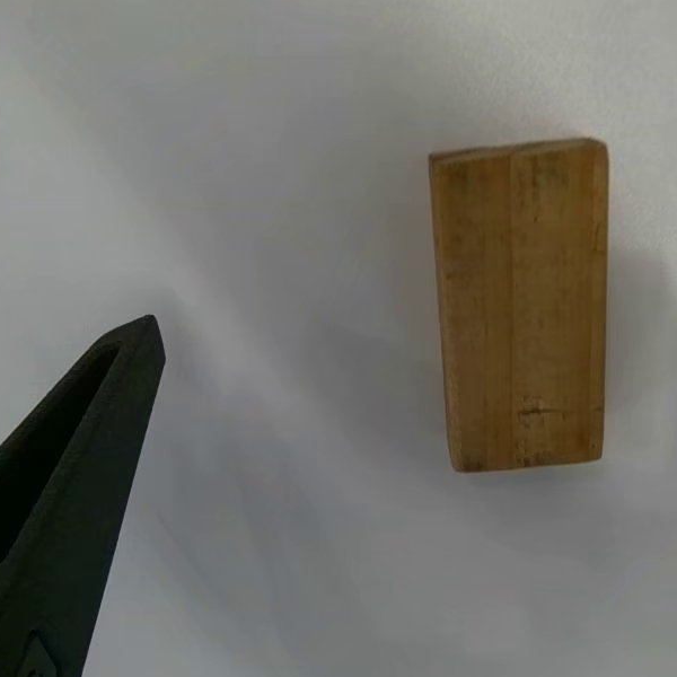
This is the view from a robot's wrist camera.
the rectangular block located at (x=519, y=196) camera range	13.2 cm.
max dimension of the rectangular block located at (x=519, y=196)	6.4 cm.
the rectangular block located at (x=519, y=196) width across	3.2 cm.
